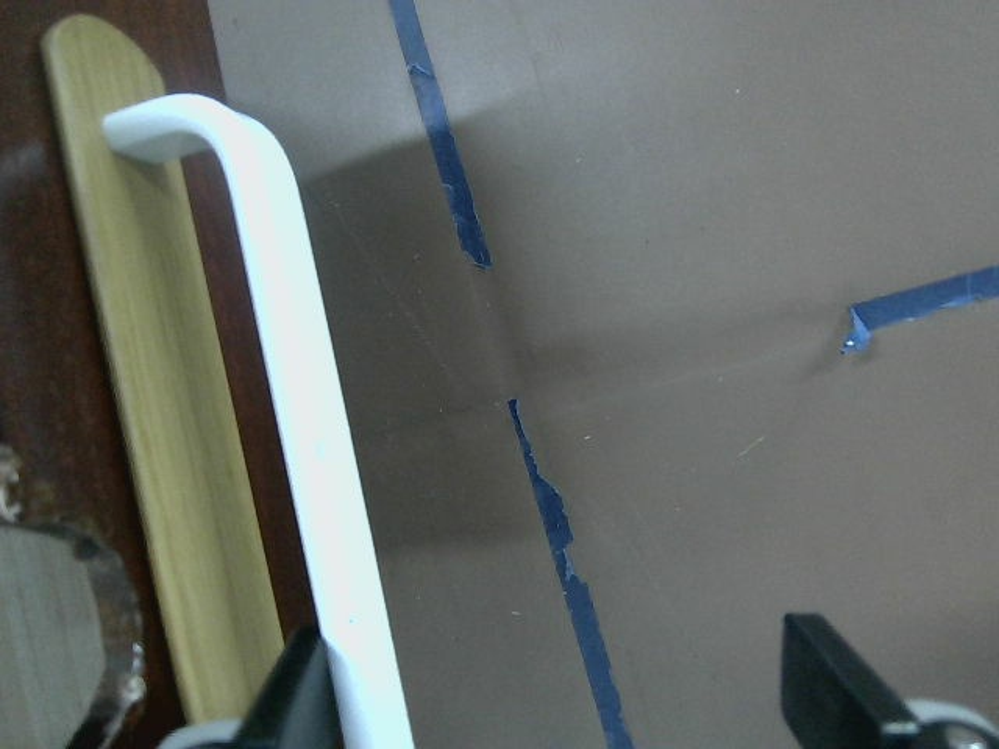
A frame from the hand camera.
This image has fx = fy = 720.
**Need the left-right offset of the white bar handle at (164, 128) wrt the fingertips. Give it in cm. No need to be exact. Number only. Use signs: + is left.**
+8

